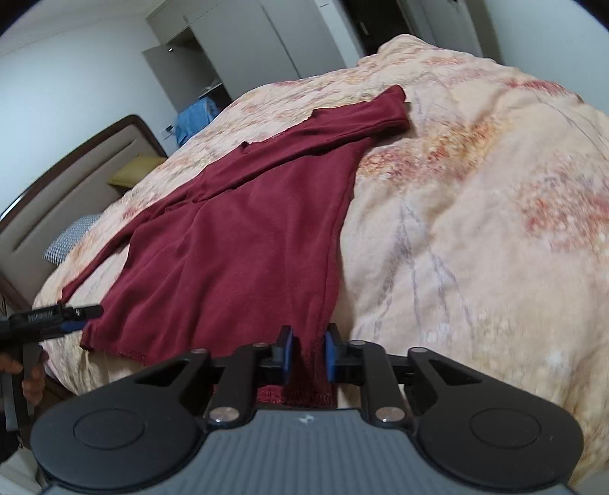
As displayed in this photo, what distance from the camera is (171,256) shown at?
0.29m

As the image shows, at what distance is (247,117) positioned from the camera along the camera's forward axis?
1.17m

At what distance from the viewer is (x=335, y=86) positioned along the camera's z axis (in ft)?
2.62

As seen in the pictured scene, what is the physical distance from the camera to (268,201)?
283 mm

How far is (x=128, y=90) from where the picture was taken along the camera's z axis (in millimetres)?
1965

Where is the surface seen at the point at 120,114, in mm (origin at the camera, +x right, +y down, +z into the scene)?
(-1746, -1390, 1924)

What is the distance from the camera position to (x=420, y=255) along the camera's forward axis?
0.534ft

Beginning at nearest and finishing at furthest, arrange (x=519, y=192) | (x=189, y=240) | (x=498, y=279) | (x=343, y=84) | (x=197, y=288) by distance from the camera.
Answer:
(x=498, y=279), (x=519, y=192), (x=197, y=288), (x=189, y=240), (x=343, y=84)

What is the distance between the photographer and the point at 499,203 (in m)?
0.17

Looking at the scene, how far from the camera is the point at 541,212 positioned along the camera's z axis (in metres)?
0.14

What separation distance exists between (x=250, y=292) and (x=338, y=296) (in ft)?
0.21

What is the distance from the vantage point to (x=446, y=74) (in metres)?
0.41

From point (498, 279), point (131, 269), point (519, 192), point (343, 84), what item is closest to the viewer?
point (498, 279)

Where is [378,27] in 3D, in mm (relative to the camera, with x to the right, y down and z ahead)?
(1028, -3420, 2940)

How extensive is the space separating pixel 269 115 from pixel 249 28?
2.27 metres

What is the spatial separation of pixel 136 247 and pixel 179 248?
0.15m

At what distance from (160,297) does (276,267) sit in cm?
13.0

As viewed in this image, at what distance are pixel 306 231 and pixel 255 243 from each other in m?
0.05

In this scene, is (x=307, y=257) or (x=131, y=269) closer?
(x=307, y=257)

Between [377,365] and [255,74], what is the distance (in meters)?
3.22

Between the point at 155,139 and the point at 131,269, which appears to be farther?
the point at 155,139

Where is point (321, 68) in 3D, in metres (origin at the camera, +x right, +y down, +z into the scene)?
(0.138, -1.983, 2.376)

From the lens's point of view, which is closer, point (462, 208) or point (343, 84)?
point (462, 208)
